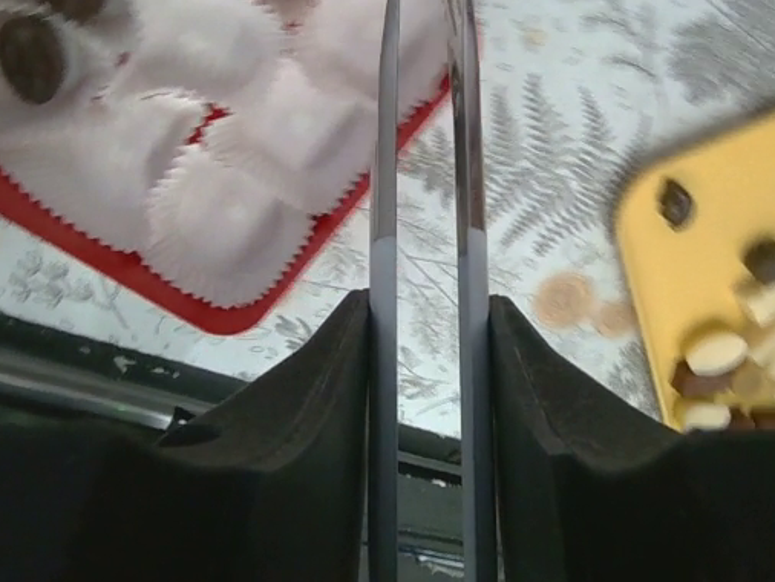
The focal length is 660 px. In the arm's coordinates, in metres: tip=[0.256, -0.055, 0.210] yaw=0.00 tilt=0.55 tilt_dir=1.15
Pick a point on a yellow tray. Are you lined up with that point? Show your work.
Yellow tray: at (772, 175)
Where the gripper would land: (344, 121)
Gap right in the picture ≈ 0.256 m
Gap up in the picture ≈ -0.046 m
Picture right, in the arm's axes = (cos(yaw), sin(yaw)) = (cos(0.00), sin(0.00)) = (1.000, 0.000)
Picture up, in the arm's axes = (-sin(yaw), cos(yaw)) = (0.000, 1.000)
Move = gap right × picture right + gap up × picture up = 0.256 × (1.000, 0.000) + (-0.046) × (0.000, 1.000) = (0.256, -0.046) m
New position = tip + move = (0.256, -0.055) + (0.256, -0.046) = (0.512, -0.101) m
Distance to move = √(0.256² + (-0.046)²) = 0.260 m
Lined up (within 0.02 m)? 0.260 ≥ 0.02, so no
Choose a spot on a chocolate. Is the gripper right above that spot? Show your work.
Chocolate: at (28, 45)
Where the gripper would land: (344, 121)
Gap right in the picture ≈ -0.129 m
Gap up in the picture ≈ 0.040 m
Picture right, in the arm's axes = (cos(yaw), sin(yaw)) = (cos(0.00), sin(0.00)) = (1.000, 0.000)
Picture up, in the arm's axes = (-sin(yaw), cos(yaw)) = (0.000, 1.000)
Move = gap right × picture right + gap up × picture up = -0.129 × (1.000, 0.000) + 0.040 × (0.000, 1.000) = (-0.129, 0.040) m
New position = tip + move = (0.256, -0.055) + (-0.129, 0.040) = (0.127, -0.015) m
Distance to move = √((-0.129)² + 0.040²) = 0.135 m
Lined up (within 0.02 m)? 0.135 ≥ 0.02, so no
